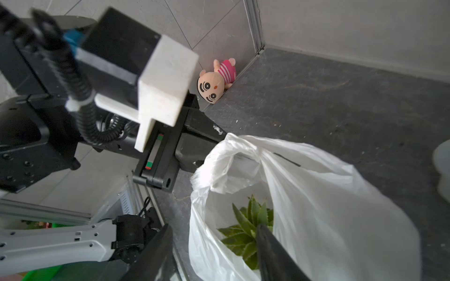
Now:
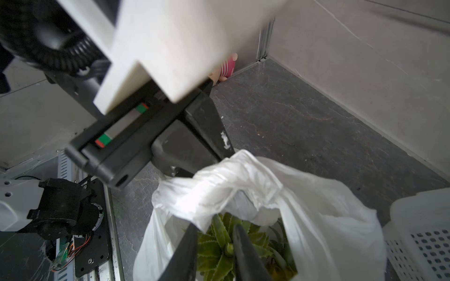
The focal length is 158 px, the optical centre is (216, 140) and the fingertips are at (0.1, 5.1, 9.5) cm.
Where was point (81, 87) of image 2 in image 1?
[122, 144]
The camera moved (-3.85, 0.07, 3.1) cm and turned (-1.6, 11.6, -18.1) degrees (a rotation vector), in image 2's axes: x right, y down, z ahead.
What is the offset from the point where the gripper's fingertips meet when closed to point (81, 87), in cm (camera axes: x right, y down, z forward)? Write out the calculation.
In image 1: (122, 144)
Lens distortion: small, but non-square pixels can throw off triangulation
Estimated depth ≈ 9.5 cm
Right of the camera ≈ -8.2 cm
Down from the camera ≈ -3.0 cm
Offset = (right, down, depth) - fingertips = (-8.2, -3.0, 9.5) - (0.1, 5.1, 9.5) = (-8.3, -8.1, 0.0) cm
Between the fingers? no
